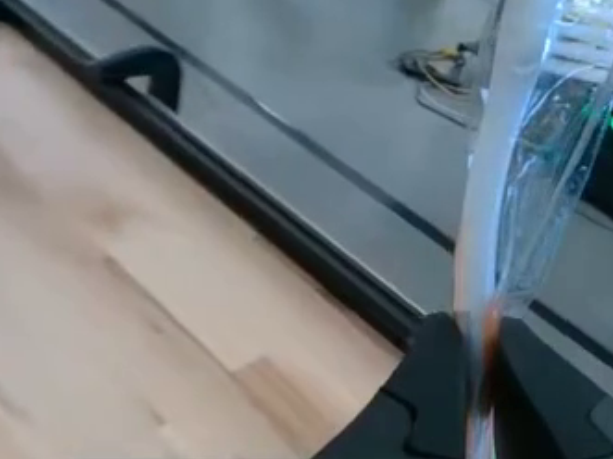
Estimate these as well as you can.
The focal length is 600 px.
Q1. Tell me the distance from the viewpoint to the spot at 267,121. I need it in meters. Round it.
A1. 2.49 meters

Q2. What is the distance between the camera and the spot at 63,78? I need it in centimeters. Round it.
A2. 55 centimeters

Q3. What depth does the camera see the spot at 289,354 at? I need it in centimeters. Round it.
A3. 36 centimeters

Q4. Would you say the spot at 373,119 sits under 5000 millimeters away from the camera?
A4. yes

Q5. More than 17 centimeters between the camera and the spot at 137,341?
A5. yes

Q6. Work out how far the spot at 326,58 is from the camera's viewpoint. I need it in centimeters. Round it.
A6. 319 centimeters

